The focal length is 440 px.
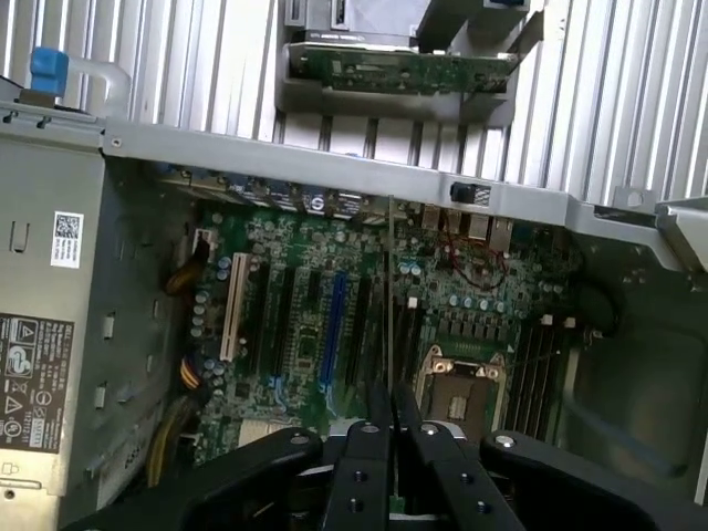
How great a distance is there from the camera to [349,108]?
1.205 feet

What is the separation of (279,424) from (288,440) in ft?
0.91

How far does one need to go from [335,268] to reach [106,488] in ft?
0.70

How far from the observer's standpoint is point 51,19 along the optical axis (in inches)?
13.74

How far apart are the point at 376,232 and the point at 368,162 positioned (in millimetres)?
157

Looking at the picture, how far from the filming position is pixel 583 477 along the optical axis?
3.38 inches

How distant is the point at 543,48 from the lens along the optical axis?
1.260ft

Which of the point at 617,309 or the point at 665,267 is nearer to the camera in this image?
the point at 665,267

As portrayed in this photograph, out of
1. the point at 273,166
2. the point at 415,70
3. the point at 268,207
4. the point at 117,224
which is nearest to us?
the point at 273,166

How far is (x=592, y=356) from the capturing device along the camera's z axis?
14.00 inches

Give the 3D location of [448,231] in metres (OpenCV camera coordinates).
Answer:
(0.077, -0.031, 0.350)

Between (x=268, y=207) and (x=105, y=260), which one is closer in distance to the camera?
(x=105, y=260)

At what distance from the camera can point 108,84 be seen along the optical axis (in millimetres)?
226

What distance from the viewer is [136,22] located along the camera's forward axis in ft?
1.16

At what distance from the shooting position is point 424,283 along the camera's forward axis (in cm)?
36.4

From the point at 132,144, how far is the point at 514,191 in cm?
18.2

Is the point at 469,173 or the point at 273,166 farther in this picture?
the point at 469,173

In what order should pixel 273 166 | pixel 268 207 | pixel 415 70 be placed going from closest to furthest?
pixel 273 166 < pixel 415 70 < pixel 268 207

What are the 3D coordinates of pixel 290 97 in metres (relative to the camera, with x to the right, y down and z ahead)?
(-0.052, -0.142, 0.357)

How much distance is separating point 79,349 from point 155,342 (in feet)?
0.33

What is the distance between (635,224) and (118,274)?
282 millimetres

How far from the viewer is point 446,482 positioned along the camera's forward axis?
0.268 feet

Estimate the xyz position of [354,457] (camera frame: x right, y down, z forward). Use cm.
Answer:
(0.0, 4.0, 9.3)
